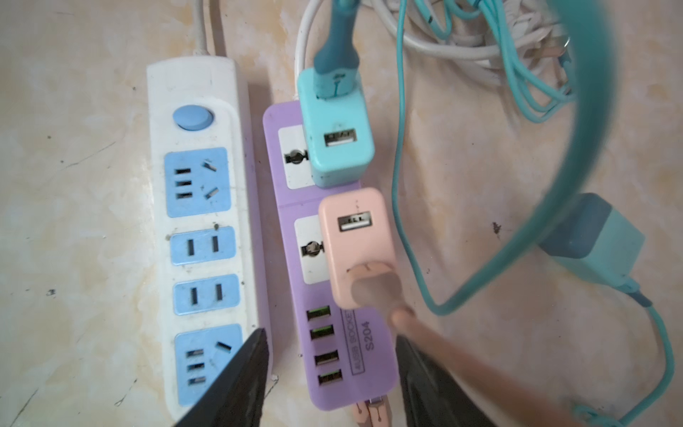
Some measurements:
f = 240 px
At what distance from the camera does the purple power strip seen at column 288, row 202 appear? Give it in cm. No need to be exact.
13 cm
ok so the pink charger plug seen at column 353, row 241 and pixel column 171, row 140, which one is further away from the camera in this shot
Pixel column 171, row 140
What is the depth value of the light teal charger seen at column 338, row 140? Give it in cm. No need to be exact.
9 cm
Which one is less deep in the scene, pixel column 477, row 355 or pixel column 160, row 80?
Pixel column 160, row 80
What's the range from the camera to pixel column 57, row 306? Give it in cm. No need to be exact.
15 cm
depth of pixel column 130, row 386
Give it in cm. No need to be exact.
15 cm
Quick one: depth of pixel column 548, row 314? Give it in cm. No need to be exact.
17 cm
